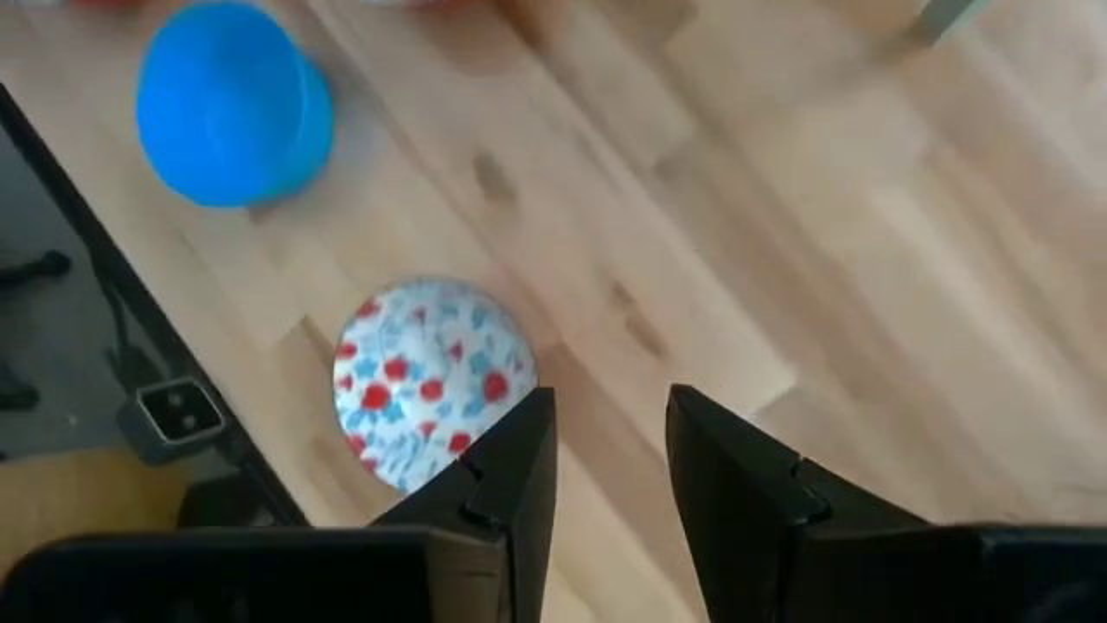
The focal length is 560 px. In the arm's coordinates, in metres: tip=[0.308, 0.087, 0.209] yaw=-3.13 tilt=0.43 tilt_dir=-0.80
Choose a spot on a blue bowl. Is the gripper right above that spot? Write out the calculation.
Blue bowl: pixel (236, 109)
Where the gripper would land: (696, 324)
Error right in the picture ≈ -0.303 m
Error up in the picture ≈ 0.142 m
Picture right, in the arm's axes = (cos(yaw), sin(yaw)) = (cos(-3.13), sin(-3.13)) = (-1.000, -0.012)
Picture up, in the arm's axes = (-sin(yaw), cos(yaw)) = (0.012, -1.000)
Move = error right * picture right + error up * picture up = -0.303 * (-1.000, -0.012) + 0.142 * (0.012, -1.000) = (0.305, -0.138) m
Goal = tip + move = (0.308, 0.087) + (0.305, -0.138) = (0.613, -0.051) m
Distance to move = sqrt(0.305^2 + (-0.138)^2) = 0.335 m
Lined up (within 0.02 m)? 0.335 >= 0.02, so no
